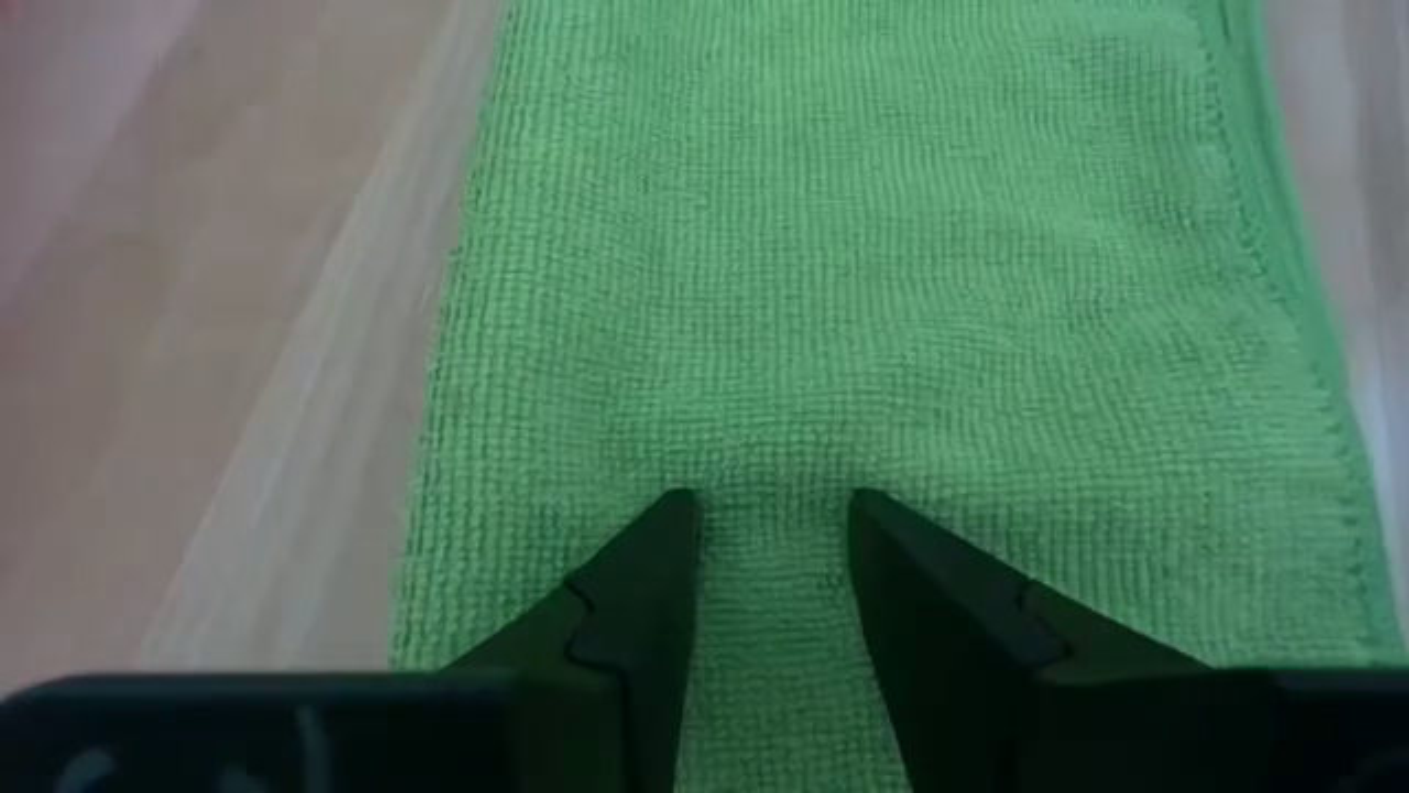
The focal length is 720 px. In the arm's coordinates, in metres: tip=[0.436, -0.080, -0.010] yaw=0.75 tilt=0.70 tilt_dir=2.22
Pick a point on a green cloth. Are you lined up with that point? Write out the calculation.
Green cloth: pixel (883, 250)
Spot straight below the gripper: (776, 527)
Offset right in the image ≈ 0.019 m
Offset up in the image ≈ 0.047 m
Image right, in the arm's axes = (cos(yaw), sin(yaw)) = (cos(0.75), sin(0.75)) = (0.732, 0.682)
Image up, in the arm's axes = (-sin(yaw), cos(yaw)) = (-0.682, 0.732)
Move = offset right × image right + offset up × image up = 0.019 × (0.732, 0.682) + 0.047 × (-0.682, 0.732) = (-0.018, 0.047) m
New position = tip + move = (0.436, -0.080) + (-0.018, 0.047) = (0.418, -0.033) m
Length of the move = √((-0.018)² + 0.047²) = 0.050 m
Lined up (within 0.02 m)? 0.050 ≥ 0.02, so no
